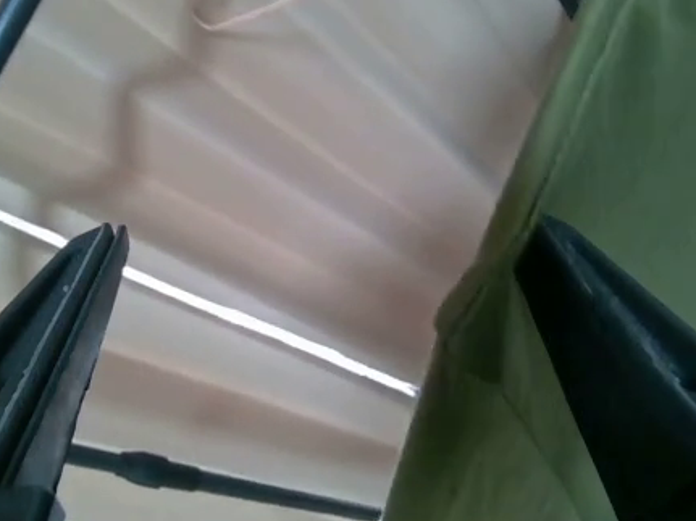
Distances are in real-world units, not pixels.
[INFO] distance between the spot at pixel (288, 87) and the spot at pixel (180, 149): 0.168 metres.
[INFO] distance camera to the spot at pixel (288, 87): 0.678 metres.
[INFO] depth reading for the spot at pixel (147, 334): 0.652 metres.
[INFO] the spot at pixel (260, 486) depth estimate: 0.618 metres.
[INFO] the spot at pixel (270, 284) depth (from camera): 0.723 metres.
